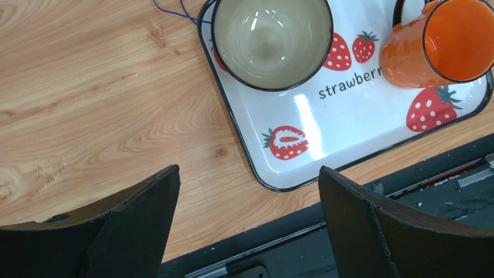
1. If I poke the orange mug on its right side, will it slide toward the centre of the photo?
yes
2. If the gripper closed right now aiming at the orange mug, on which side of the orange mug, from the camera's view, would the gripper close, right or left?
left
